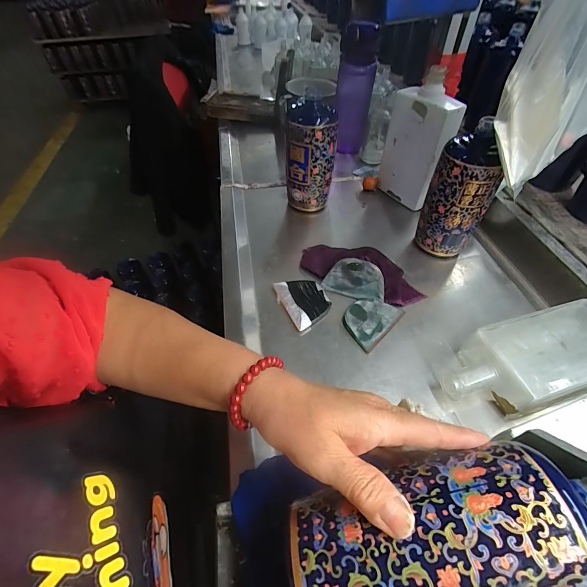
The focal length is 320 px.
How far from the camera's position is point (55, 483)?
0.17 meters

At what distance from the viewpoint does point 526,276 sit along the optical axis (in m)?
0.50

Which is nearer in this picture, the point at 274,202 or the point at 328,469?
the point at 328,469

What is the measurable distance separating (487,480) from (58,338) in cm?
29.5

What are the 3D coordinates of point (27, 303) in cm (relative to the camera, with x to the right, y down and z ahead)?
(-18.6, 0.7, 22.4)

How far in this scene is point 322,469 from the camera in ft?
0.59

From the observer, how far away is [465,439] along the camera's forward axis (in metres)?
0.20

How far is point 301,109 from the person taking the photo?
49.8 centimetres

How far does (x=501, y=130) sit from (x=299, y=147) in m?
0.27

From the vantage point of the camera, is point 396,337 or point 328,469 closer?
point 328,469

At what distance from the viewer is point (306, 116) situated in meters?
0.49

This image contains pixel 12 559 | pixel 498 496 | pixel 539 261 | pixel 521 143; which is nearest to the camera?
pixel 12 559

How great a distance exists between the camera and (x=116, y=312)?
0.28 meters

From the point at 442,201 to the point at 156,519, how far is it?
47.3 centimetres

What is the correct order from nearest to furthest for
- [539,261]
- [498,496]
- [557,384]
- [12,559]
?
[12,559]
[498,496]
[557,384]
[539,261]

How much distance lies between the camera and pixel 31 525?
0.16 metres

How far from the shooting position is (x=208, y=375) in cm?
23.1

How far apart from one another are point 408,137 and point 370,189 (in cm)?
11.4

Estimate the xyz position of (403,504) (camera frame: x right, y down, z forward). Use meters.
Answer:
(0.060, 0.115, 0.173)

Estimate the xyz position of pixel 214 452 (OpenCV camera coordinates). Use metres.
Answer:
(-0.094, 0.191, 0.383)

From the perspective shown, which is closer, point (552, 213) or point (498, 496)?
point (498, 496)

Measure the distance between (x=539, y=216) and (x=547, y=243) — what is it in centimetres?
8.6

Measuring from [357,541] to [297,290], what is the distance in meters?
0.31
